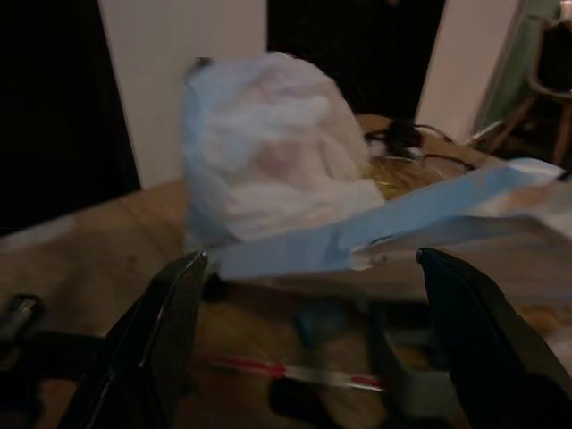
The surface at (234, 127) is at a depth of 200 mm.
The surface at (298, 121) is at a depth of 217 mm.
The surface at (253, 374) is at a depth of 225 mm.
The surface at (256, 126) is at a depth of 205 mm.
